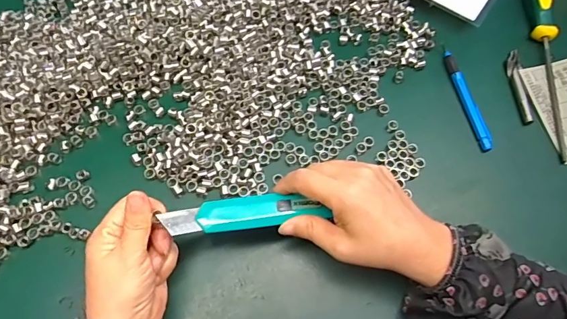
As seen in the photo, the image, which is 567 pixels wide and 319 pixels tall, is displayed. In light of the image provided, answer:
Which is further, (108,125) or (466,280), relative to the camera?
(108,125)

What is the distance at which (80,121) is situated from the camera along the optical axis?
0.42 metres

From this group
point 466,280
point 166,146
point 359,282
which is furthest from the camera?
point 166,146

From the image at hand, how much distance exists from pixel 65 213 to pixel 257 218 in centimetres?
19.1

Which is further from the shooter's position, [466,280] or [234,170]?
[234,170]

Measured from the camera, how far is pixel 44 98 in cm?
41.3

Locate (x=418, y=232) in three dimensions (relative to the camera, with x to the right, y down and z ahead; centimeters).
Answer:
(9.8, 5.3, 29.5)

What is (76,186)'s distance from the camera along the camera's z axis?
39.8 centimetres

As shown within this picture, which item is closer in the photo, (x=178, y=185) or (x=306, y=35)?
(x=178, y=185)

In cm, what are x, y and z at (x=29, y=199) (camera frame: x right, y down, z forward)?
(-23.5, 3.7, 38.9)

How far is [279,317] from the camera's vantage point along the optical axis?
0.35m

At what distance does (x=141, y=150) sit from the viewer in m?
0.41

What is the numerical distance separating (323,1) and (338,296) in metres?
0.32

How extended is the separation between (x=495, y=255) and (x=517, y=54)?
0.855 ft

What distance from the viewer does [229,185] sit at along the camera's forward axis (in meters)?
0.39

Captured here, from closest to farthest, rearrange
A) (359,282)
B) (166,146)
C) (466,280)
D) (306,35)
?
(466,280) → (359,282) → (166,146) → (306,35)

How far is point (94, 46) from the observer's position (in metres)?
0.44

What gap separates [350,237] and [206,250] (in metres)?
0.14

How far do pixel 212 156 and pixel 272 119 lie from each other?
0.07 m

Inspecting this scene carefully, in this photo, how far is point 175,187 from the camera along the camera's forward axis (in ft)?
1.29

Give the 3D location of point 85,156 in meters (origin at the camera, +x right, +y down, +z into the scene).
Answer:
(-0.196, -0.004, 0.415)

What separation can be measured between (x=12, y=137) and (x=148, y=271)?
21.8 cm

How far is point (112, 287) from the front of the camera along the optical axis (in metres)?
0.30
